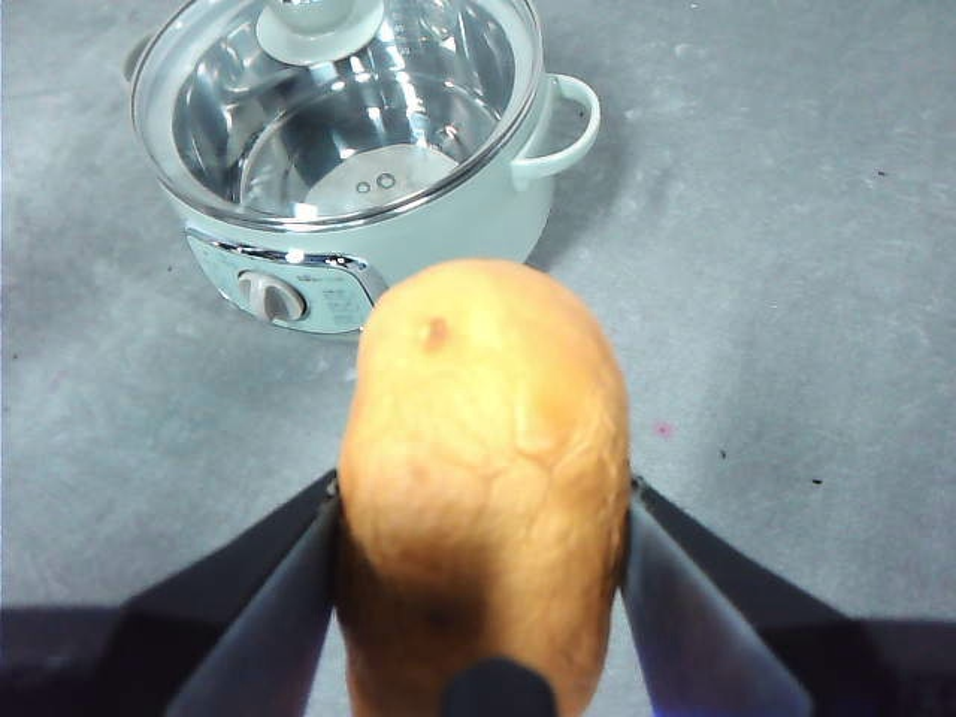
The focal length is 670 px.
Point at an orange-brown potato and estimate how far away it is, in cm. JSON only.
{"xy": [486, 477], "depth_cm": 9.5}
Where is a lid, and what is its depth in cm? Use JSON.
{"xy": [266, 142], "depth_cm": 46.1}
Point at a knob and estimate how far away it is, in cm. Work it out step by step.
Location: (271, 298)
Edges: (239, 283), (301, 314)
Apparent size = √((301 − 239)² + (314 − 283)²) = 69 px
Real size ≈ 3.8 cm
Distance from the camera = focal length × real size ÷ apparent size = 670 × 3.8 ÷ 69 = 36.9 cm
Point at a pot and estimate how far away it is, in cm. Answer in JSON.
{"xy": [336, 153], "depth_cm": 49.9}
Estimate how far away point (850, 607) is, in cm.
35.8
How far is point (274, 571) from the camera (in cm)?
9.0
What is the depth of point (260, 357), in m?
0.462
